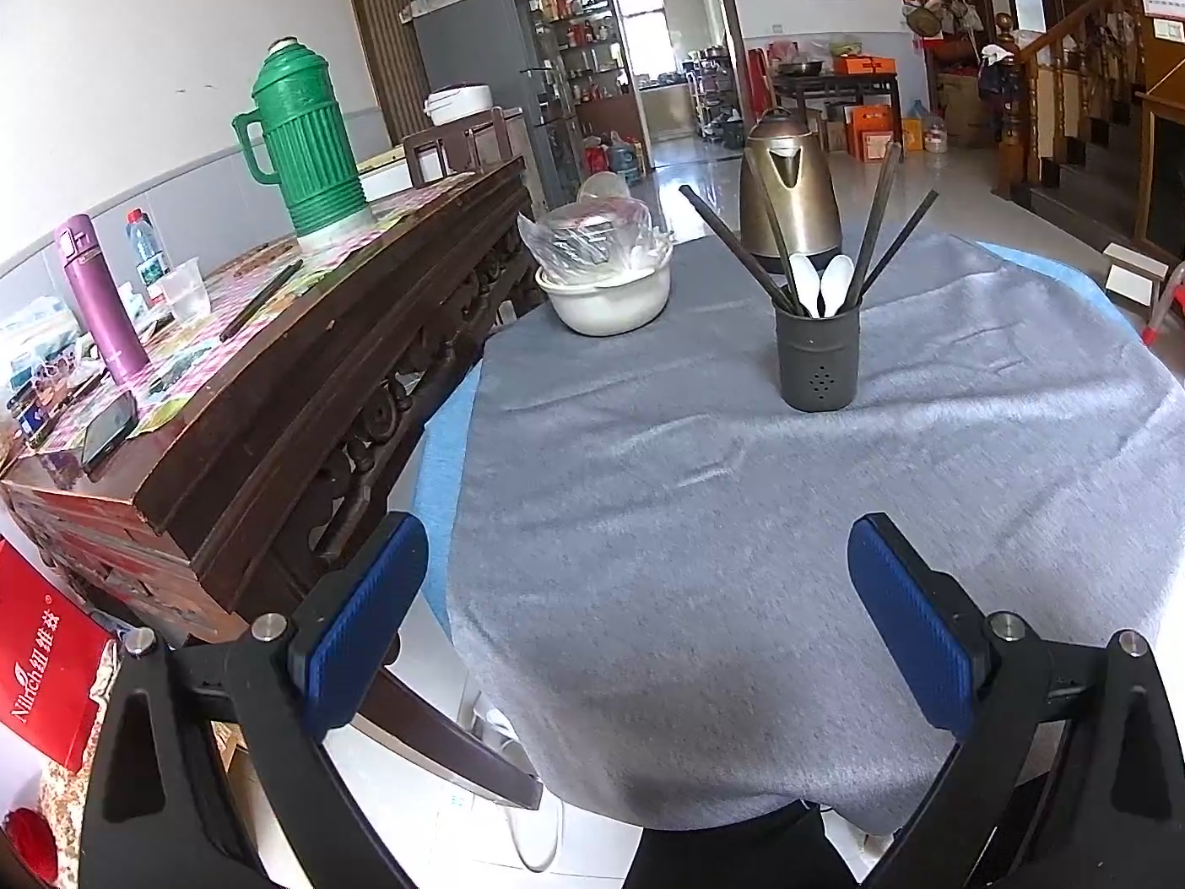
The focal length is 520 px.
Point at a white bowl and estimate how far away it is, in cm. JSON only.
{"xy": [607, 297], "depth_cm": 62.8}
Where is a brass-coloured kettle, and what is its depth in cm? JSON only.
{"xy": [785, 187], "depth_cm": 67.2}
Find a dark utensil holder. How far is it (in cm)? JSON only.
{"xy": [814, 360], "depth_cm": 43.9}
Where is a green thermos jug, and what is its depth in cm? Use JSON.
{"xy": [305, 151], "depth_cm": 58.1}
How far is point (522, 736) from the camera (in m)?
0.304
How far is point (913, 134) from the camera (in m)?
3.715
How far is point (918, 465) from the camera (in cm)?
38.2
